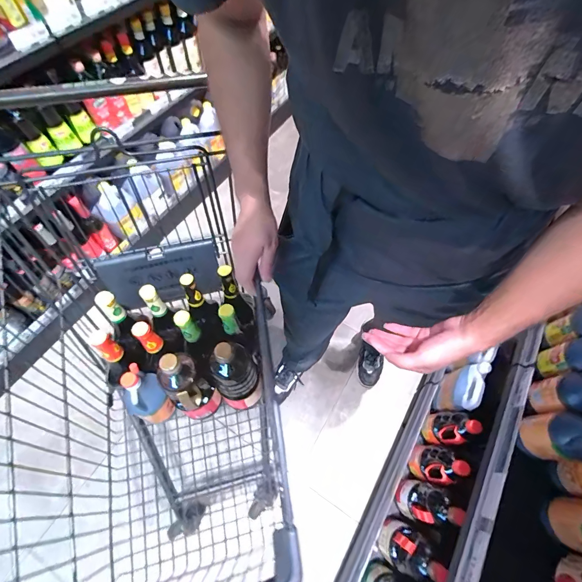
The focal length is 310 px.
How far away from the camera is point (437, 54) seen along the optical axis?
0.567 ft

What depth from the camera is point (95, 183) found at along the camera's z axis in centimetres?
110.3

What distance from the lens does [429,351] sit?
40.4 cm

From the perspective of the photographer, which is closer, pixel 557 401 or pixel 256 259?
pixel 256 259

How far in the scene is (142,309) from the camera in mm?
762

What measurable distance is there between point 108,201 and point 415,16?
4.195 ft

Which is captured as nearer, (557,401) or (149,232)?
(557,401)

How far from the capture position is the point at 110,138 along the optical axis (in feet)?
3.449

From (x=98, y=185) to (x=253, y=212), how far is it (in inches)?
37.25

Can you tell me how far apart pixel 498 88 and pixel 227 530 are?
2.563 ft

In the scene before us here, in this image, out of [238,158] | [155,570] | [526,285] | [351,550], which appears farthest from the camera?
[351,550]

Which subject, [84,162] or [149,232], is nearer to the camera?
[84,162]

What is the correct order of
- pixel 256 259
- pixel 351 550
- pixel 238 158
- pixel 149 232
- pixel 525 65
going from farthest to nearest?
pixel 149 232, pixel 351 550, pixel 256 259, pixel 238 158, pixel 525 65

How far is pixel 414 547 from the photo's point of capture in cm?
71.7

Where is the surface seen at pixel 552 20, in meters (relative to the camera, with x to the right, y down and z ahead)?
(0.128, -0.133, 0.151)

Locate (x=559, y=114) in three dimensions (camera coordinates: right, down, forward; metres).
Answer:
(0.163, -0.107, 0.187)

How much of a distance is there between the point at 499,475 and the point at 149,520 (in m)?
0.720

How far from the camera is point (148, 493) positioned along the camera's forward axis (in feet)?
2.155

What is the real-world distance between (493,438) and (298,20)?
0.847 m

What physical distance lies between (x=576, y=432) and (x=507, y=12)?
0.713 m

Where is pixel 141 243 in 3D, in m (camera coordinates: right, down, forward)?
(-0.657, -0.209, 1.354)

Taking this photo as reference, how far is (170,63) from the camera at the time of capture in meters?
1.109

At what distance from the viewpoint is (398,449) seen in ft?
3.429
